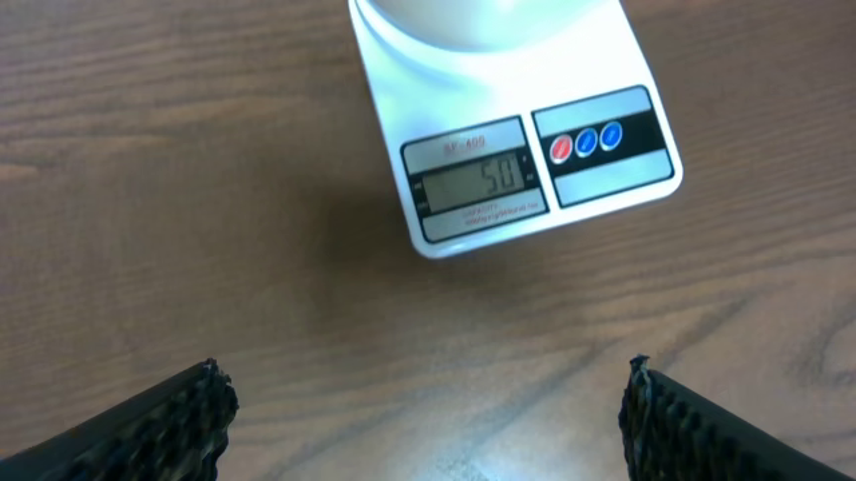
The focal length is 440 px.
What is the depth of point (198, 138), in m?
0.25
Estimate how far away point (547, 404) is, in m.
0.22
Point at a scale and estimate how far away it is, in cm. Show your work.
Position in the image: (527, 132)
Opposite edges: (383, 132), (645, 61)
Apparent span = √((645 - 383)² + (132 - 61)²) = 271 px
Physical span ≈ 15.0 cm
Distance from the camera = focal length · physical span / apparent span = 440 · 15.0 / 271 = 24.4 cm
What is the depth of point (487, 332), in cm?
22.7
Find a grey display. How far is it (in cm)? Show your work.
Position in the image: (486, 179)
Opposite edges: (427, 193), (519, 170)
Apparent span = √((519 - 427)² + (193 - 170)²) = 95 px
Physical span ≈ 5.0 cm
Distance from the camera = focal length · physical span / apparent span = 440 · 5.0 / 95 = 23.2 cm
